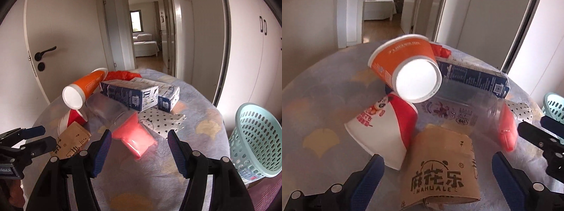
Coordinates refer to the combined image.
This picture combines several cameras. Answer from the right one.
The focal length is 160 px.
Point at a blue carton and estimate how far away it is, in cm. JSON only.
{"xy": [475, 77], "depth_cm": 22.5}
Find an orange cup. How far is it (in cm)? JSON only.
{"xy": [403, 64], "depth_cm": 15.2}
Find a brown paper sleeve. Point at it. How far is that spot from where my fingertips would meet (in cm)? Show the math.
Where the fingertips would meet: pixel (438, 154), depth ≈ 13.1 cm
Brown paper sleeve: pixel (441, 170), depth ≈ 13.5 cm
Forward = object depth - fingertip depth = 13.5 - 13.1 = 0.4 cm
Right of the fingertips ≈ 0.3 cm
Down from the fingertips ≈ 1.6 cm
Total distance = √(forward² + right² + down²) = √(0.4² + 0.3² + 1.6²) = 1.7 cm
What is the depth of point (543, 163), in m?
0.216
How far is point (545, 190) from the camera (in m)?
0.064
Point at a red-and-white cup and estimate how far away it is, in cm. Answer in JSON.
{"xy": [387, 129], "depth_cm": 17.0}
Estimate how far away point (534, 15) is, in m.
0.515
